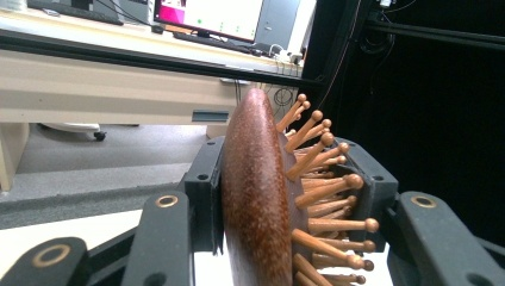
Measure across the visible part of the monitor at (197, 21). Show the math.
Physical span ≈ 59.4 cm
Edges: (157, 21), (257, 21)
Span in pixels = 257 - 157 = 100 px
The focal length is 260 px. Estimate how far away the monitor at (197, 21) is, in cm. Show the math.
Depth = focal length * physical span / span in pixels = 260 * 59.4 / 100 = 154.4 cm
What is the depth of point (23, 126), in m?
1.373
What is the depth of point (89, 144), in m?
1.572
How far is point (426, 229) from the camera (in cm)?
6.3
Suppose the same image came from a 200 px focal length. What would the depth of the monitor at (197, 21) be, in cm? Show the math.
Depth = focal length * physical span / span in pixels = 200 * 59.4 / 100 = 118.8 cm
